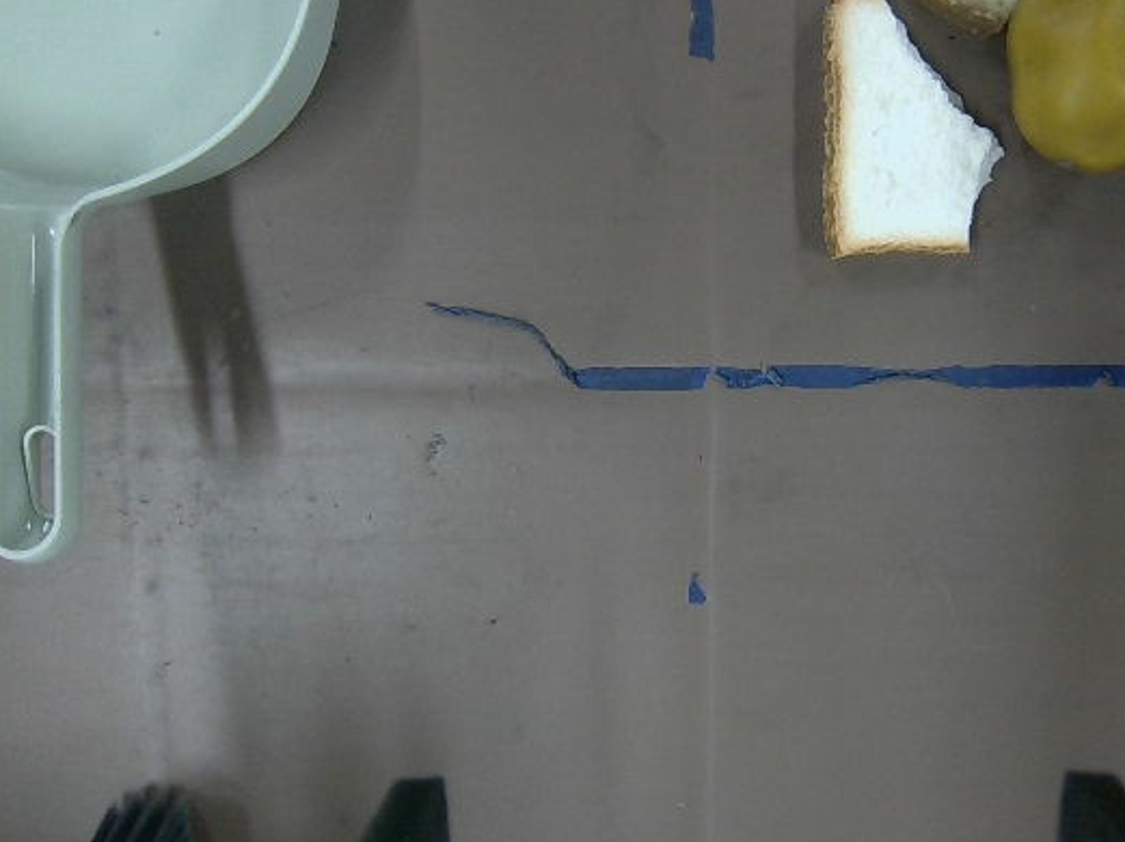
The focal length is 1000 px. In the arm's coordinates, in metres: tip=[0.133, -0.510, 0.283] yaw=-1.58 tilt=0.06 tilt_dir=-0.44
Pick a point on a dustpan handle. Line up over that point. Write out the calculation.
Dustpan handle: at (31, 396)
Going straight down, the gripper lands at: (689, 531)
Offset right in the image: about -0.237 m
Offset up in the image: about 0.066 m
Image right, in the arm's axes = (cos(yaw), sin(yaw)) = (cos(-1.58), sin(-1.58)) = (-0.009, -1.000)
Image up, in the arm's axes = (-sin(yaw), cos(yaw)) = (1.000, -0.009)
Move = offset right * image right + offset up * image up = -0.237 * (-0.009, -1.000) + 0.066 * (1.000, -0.009) = (0.068, 0.236) m
Target = tip + move = (0.133, -0.510) + (0.068, 0.236) = (0.201, -0.274) m
Distance to move = sqrt(0.068^2 + 0.236^2) = 0.246 m
Lined up already (within 0.02 m)? 0.246 >= 0.02, so no
